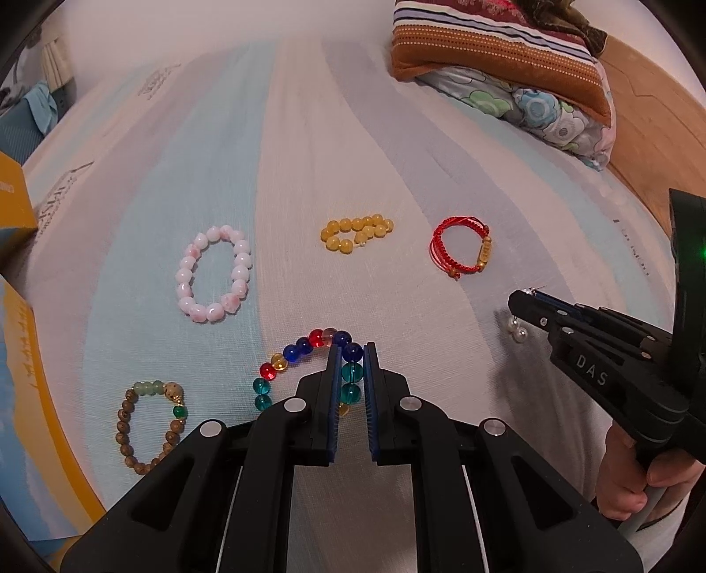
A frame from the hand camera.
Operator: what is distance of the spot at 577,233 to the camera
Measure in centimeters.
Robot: 28.5 cm
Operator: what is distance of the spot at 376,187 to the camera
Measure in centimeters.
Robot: 25.3 cm
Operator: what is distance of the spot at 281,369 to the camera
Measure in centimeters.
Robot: 14.5 cm
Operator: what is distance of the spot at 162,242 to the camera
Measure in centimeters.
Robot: 18.4 cm
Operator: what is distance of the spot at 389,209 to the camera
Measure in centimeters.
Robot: 23.5 cm
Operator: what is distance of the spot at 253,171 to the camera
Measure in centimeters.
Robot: 24.9 cm
